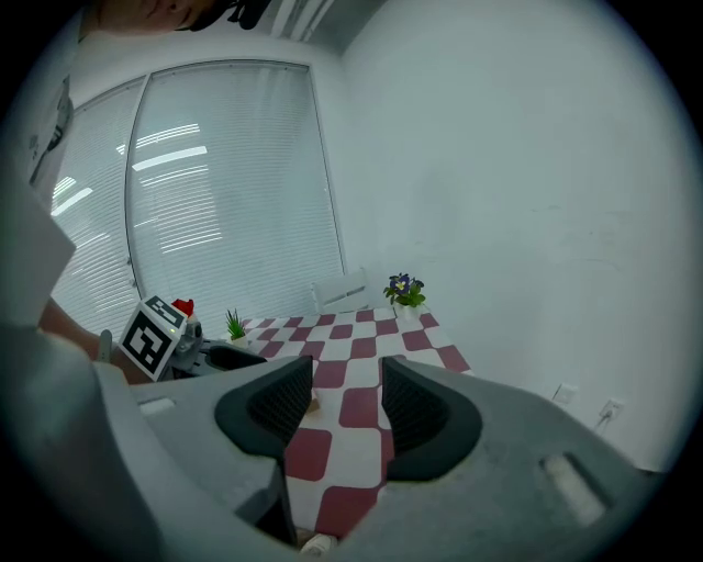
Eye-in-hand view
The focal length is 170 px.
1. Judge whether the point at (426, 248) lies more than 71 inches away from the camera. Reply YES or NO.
NO
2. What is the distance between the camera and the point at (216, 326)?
Around 66.8 centimeters.
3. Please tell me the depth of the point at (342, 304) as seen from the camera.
Roughly 92.5 centimeters.
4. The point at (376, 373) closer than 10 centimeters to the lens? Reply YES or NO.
NO
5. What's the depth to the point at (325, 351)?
Close to 41.8 centimeters.
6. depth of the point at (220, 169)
The point at (220, 169) sits about 59.3 centimeters away.
